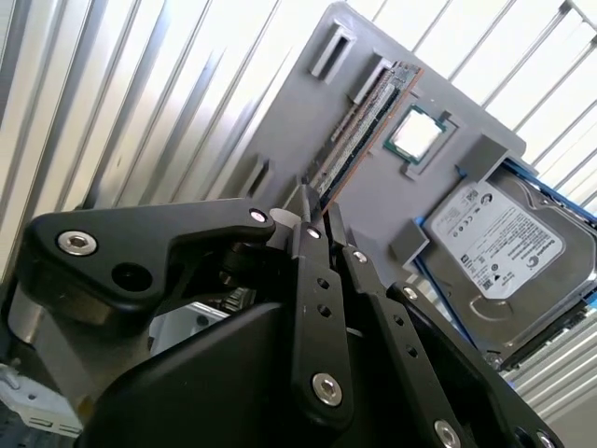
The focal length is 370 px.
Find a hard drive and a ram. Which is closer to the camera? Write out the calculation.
Hard drive: pixel (504, 238), depth ≈ 25.6 cm
Ram: pixel (366, 131), depth ≈ 13.6 cm
Comparison: 13.6 < 25.6
Closer: ram
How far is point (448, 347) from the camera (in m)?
0.099
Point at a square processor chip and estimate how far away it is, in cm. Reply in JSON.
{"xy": [415, 133], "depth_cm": 28.8}
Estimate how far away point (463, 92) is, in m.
0.287
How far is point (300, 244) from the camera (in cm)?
11.2
